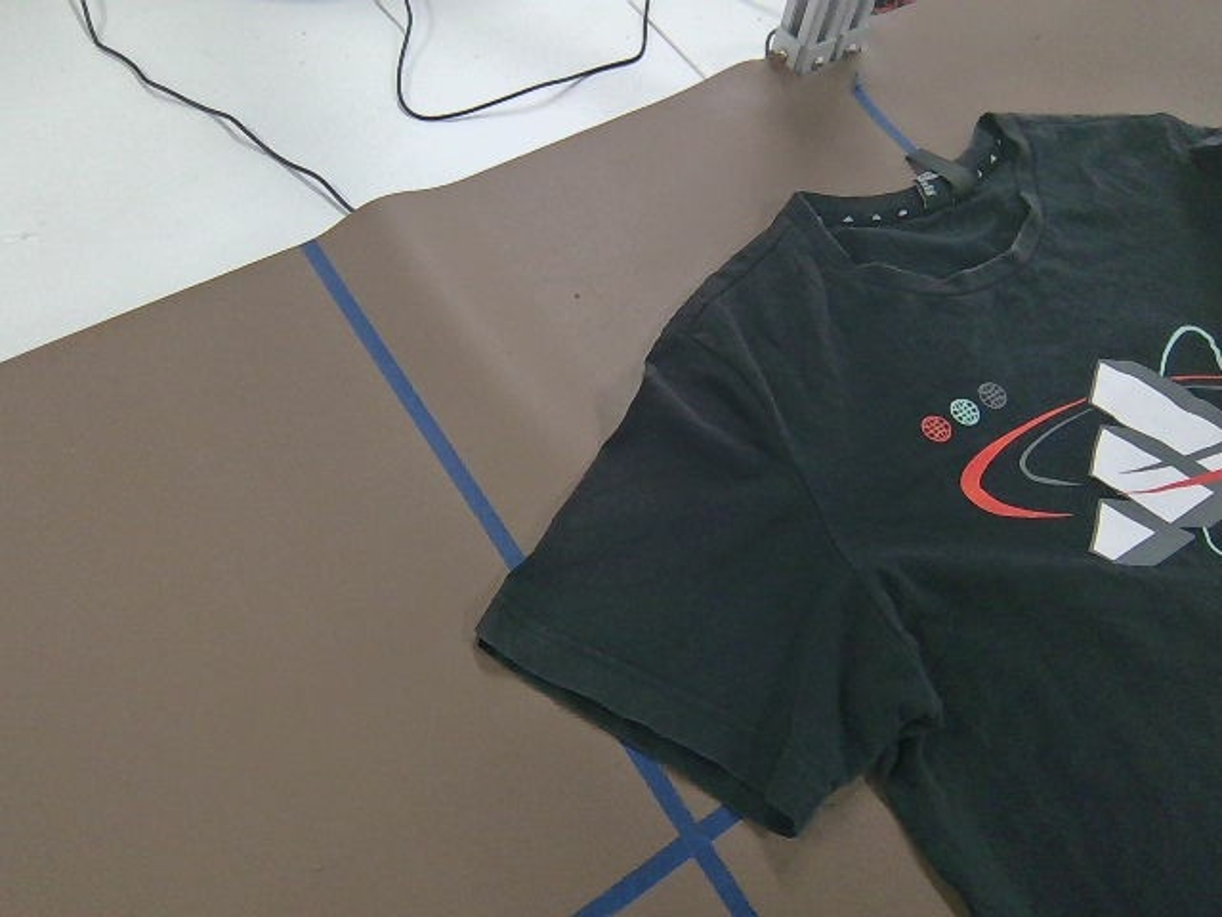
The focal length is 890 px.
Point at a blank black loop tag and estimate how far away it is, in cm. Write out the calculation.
Pixel: (923, 161)
Opposite edges: (917, 149), (971, 190)
Size in pixels = √((971 − 917)² + (190 − 149)²) = 68 px
True size ≈ 4.9 cm
Depth = focal length × true size ÷ size in pixels = 890 × 4.9 ÷ 68 = 64.1 cm
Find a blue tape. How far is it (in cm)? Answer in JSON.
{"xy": [319, 262], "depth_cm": 53.2}
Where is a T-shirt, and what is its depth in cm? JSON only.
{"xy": [884, 533], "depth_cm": 47.8}
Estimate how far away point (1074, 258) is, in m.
0.59
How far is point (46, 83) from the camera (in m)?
0.72
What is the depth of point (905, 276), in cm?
56.5
